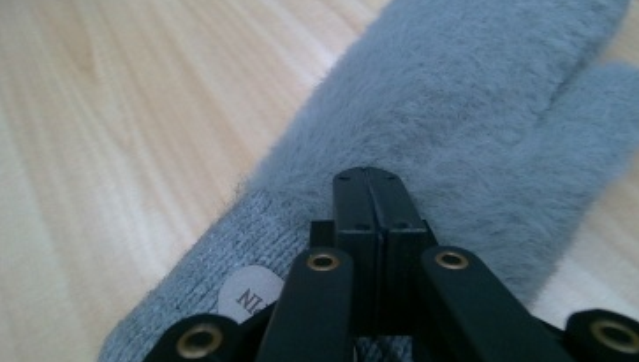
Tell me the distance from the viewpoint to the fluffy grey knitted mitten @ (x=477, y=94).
12.6 cm
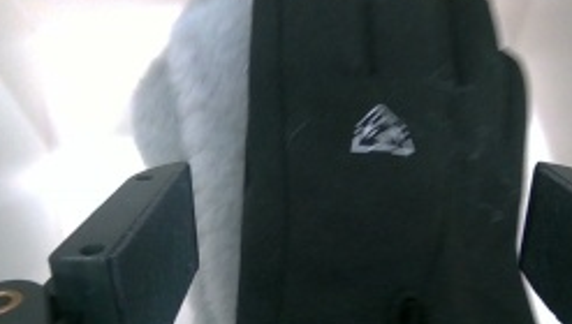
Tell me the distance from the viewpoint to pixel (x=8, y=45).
21.6 cm
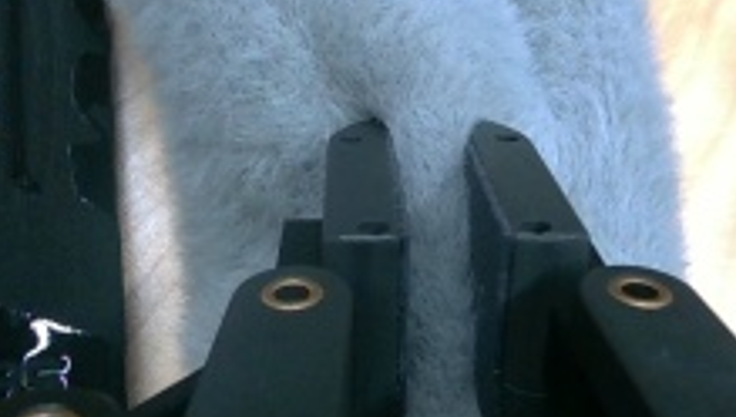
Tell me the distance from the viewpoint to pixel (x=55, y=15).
13.6 cm
